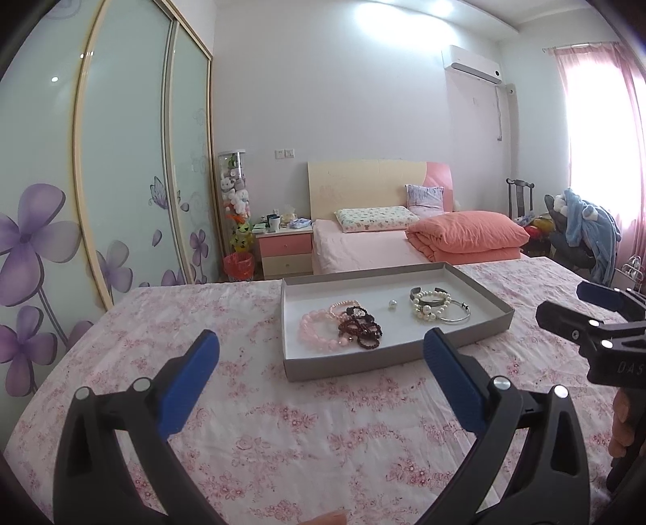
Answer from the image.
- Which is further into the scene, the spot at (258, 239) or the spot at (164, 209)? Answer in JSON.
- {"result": "spot at (258, 239)"}
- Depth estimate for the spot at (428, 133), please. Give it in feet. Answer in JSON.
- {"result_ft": 7.0}
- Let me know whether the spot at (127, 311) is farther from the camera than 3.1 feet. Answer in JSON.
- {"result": false}
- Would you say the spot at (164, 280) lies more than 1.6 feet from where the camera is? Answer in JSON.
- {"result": true}
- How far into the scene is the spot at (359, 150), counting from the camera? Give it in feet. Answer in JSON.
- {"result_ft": 7.1}
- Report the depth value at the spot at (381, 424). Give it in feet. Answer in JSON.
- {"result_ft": 0.6}
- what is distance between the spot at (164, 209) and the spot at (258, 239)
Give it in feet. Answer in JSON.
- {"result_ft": 3.0}
